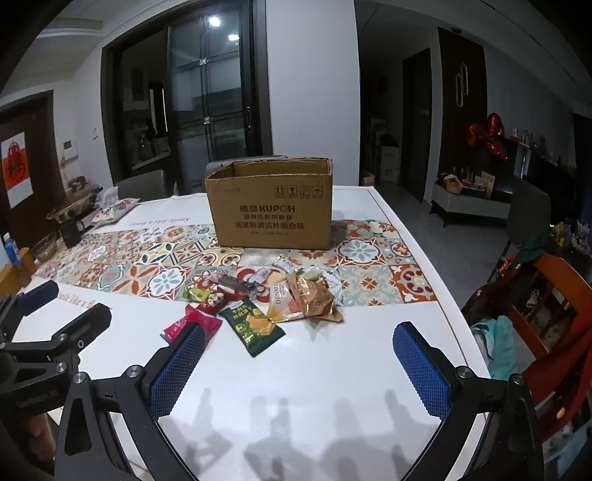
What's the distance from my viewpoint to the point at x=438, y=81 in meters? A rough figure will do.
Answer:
1.6
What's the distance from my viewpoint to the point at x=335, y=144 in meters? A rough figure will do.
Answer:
1.4
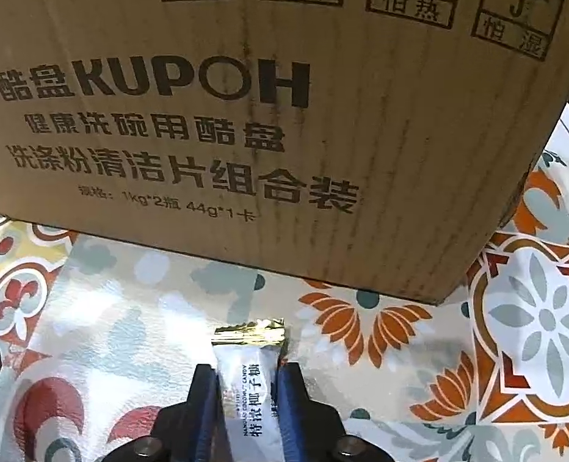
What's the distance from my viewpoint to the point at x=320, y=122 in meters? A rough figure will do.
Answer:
0.1
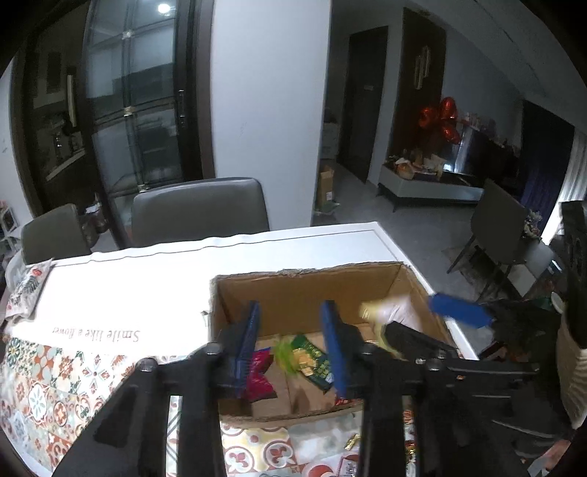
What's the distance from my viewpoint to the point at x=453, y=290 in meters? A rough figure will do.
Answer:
1.3
